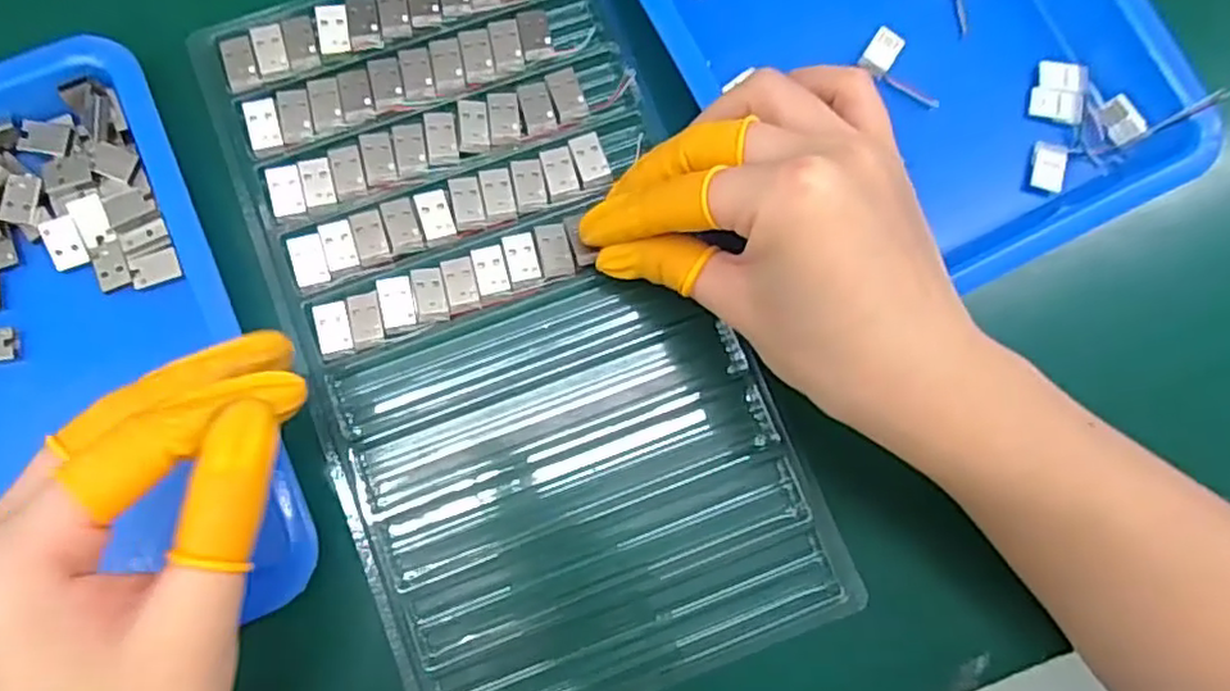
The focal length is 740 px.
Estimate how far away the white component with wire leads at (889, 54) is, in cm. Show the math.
Edges: (862, 51), (939, 104)
Real size: about 3.7 cm
Size in pixels = sqrt((939 - 862)^2 + (104 - 51)^2) = 93 px
Depth = focal length * real size / size in pixels = 740 * 3.7 / 93 = 29.4 cm
